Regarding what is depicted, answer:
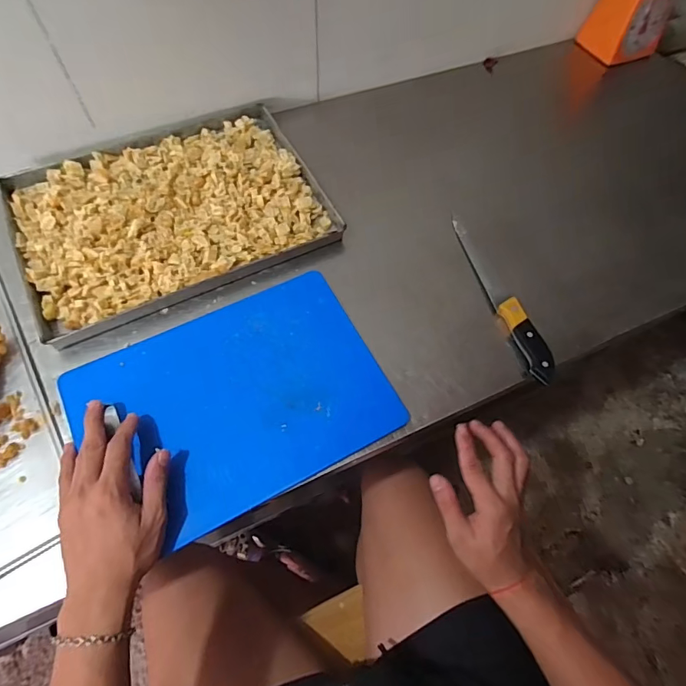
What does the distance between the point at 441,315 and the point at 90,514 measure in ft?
1.454

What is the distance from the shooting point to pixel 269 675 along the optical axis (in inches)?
22.01

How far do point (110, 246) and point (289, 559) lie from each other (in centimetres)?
83.2

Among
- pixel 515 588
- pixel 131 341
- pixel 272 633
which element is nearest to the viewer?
pixel 515 588

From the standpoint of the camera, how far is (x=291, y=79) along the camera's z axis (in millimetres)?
718

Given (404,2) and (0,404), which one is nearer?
(0,404)

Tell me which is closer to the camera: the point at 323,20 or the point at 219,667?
the point at 219,667

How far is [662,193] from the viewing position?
28.87 inches

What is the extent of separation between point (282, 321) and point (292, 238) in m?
0.134

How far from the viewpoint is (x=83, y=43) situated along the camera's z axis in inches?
22.98

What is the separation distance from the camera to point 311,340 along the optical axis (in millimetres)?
544

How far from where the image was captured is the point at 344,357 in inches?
21.03

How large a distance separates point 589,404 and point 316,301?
3.906 feet

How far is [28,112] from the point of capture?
60.6cm

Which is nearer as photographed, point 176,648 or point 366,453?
point 366,453

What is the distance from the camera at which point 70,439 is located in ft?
1.580

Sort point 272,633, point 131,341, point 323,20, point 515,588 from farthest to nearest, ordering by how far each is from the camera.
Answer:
point 323,20, point 272,633, point 131,341, point 515,588

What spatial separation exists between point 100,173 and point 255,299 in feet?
1.059

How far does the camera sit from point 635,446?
1354 millimetres

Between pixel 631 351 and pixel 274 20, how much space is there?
1.404 meters

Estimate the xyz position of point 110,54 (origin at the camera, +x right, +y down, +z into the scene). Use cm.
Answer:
(-32.6, -40.3, 61.2)

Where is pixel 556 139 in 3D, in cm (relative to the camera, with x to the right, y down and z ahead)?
(47.9, -45.7, 98.0)

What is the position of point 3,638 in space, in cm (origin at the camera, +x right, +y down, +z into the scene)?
(-69.5, 60.4, 89.5)
